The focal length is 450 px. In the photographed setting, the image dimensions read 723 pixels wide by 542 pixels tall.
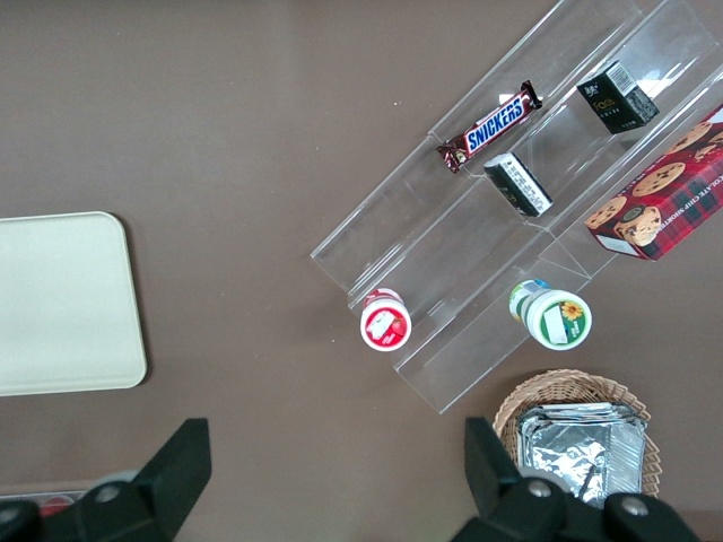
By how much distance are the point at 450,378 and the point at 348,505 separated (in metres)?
0.261

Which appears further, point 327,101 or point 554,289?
point 327,101

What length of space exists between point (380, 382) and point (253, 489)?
25.6 cm

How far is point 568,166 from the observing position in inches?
23.33

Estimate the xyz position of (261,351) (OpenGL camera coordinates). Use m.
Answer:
(-0.155, -0.122, -0.649)

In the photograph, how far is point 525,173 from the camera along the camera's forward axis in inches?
17.56

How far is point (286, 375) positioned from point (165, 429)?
20.6 centimetres

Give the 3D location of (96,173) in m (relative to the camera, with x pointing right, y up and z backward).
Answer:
(-0.369, 0.128, -0.613)

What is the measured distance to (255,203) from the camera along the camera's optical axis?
2.019 ft

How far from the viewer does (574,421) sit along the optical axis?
596 mm

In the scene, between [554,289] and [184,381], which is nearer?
[554,289]

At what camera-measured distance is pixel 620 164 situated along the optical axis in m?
0.523

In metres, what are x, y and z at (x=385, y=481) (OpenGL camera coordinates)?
(0.026, -0.321, -0.675)

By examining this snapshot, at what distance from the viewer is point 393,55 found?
582 mm

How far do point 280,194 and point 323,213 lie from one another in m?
0.064

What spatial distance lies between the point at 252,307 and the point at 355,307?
0.153m

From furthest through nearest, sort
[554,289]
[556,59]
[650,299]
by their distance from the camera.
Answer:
[650,299], [556,59], [554,289]

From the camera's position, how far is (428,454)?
0.669 m

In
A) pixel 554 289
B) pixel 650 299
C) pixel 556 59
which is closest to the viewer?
pixel 554 289

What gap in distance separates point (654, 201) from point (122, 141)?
627mm

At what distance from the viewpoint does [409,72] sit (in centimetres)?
58.5

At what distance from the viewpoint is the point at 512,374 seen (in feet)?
2.153

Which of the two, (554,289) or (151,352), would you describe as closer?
(554,289)
